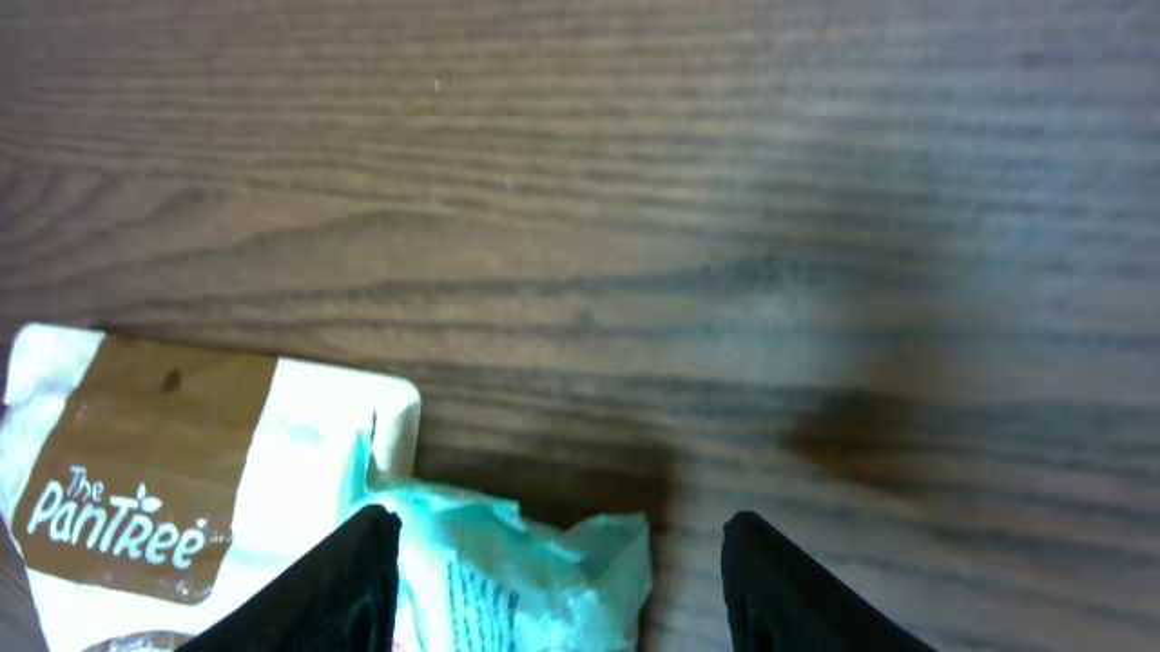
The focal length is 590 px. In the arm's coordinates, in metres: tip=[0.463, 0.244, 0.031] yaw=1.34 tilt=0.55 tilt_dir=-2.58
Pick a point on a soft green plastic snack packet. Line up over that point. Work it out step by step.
Soft green plastic snack packet: at (513, 585)
Where the gripper would land: (642, 476)
Error right in the image ≈ -0.014 m
Error up in the image ≈ -0.014 m
Image right, in the arm's axes = (cos(yaw), sin(yaw)) = (cos(1.34), sin(1.34)) = (0.229, 0.973)
Image up, in the arm's axes = (-sin(yaw), cos(yaw)) = (-0.973, 0.229)
Move = error right × image right + error up × image up = -0.014 × (0.229, 0.973) + (-0.014) × (-0.973, 0.229) = (0.010, -0.017) m
Goal = tip + move = (0.463, 0.244) + (0.010, -0.017) = (0.473, 0.227) m
Distance to move = √(0.010² + (-0.017)²) = 0.01972 m
Lined up before the move (within 0.02 m)? 0.01972 < 0.02, so yes
